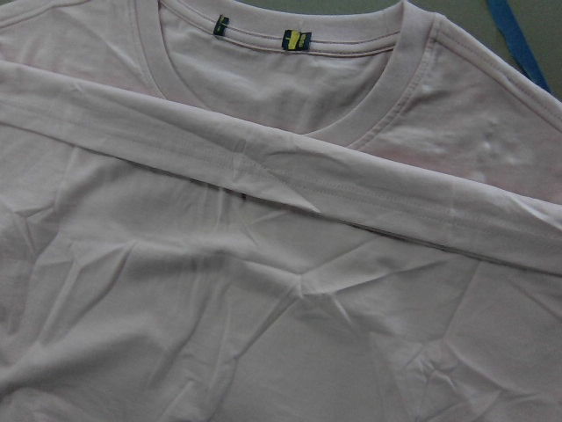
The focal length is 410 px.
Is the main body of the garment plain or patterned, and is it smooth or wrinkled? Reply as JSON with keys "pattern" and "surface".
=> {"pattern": "plain", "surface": "wrinkled"}
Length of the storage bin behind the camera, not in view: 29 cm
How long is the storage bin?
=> The storage bin is 29 cm long.
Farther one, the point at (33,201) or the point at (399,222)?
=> The point at (33,201).
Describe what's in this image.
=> A wrinkled pale pinkish-grey shirt with a round neckline lies partly folded over itself, with a bit of greenish surface and a blue strip at the top right.
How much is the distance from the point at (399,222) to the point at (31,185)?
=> About 25.6 cm.
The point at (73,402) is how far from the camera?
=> About 29.4 cm.
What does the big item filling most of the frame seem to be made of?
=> It looks like a soft knit fabric, probably cotton jersey.
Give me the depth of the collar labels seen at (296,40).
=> About 24.8 cm.
